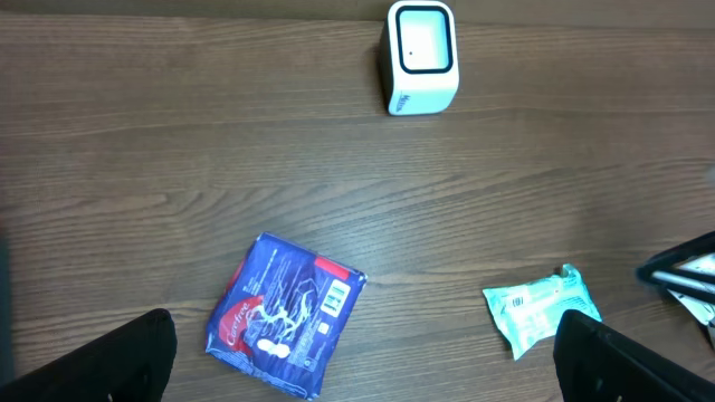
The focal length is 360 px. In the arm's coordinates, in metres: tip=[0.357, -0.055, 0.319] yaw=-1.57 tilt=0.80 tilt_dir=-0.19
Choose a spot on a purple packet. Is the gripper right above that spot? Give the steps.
Purple packet: pixel (284, 307)
Where the gripper would land: (304, 326)
Gap right in the picture: about -0.019 m
Gap up in the picture: about 0.017 m
Picture right, in the arm's axes = (cos(yaw), sin(yaw)) = (cos(-1.57), sin(-1.57)) = (0.001, -1.000)
Picture up, in the arm's axes = (-sin(yaw), cos(yaw)) = (1.000, 0.001)
Move = gap right * picture right + gap up * picture up = -0.019 * (0.001, -1.000) + 0.017 * (1.000, 0.001) = (0.017, 0.019) m
Target = tip + move = (0.357, -0.055) + (0.017, 0.019) = (0.374, -0.036) m
Distance to move = sqrt(0.017^2 + 0.019^2) = 0.025 m
Lined up (within 0.02 m)? 0.025 >= 0.02, so no
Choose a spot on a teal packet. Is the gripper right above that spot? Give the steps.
Teal packet: pixel (530, 306)
Where the gripper would land: (304, 326)
Gap right in the picture: about 0.269 m
Gap up in the picture: about 0.024 m
Picture right, in the arm's axes = (cos(yaw), sin(yaw)) = (cos(-1.57), sin(-1.57)) = (0.001, -1.000)
Picture up, in the arm's axes = (-sin(yaw), cos(yaw)) = (1.000, 0.001)
Move = gap right * picture right + gap up * picture up = 0.269 * (0.001, -1.000) + 0.024 * (1.000, 0.001) = (0.024, -0.269) m
Target = tip + move = (0.357, -0.055) + (0.024, -0.269) = (0.381, -0.324) m
Distance to move = sqrt(0.024^2 + (-0.269)^2) = 0.270 m
Lined up (within 0.02 m)? 0.270 >= 0.02, so no
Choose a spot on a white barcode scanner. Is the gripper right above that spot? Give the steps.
White barcode scanner: pixel (418, 61)
Where the gripper would land: (304, 326)
Gap right in the picture: about 0.123 m
Gap up in the picture: about 0.312 m
Picture right, in the arm's axes = (cos(yaw), sin(yaw)) = (cos(-1.57), sin(-1.57)) = (0.001, -1.000)
Picture up, in the arm's axes = (-sin(yaw), cos(yaw)) = (1.000, 0.001)
Move = gap right * picture right + gap up * picture up = 0.123 * (0.001, -1.000) + 0.312 * (1.000, 0.001) = (0.312, -0.123) m
Target = tip + move = (0.357, -0.055) + (0.312, -0.123) = (0.669, -0.178) m
Distance to move = sqrt(0.312^2 + (-0.123)^2) = 0.335 m
Lined up (within 0.02 m)? 0.335 >= 0.02, so no
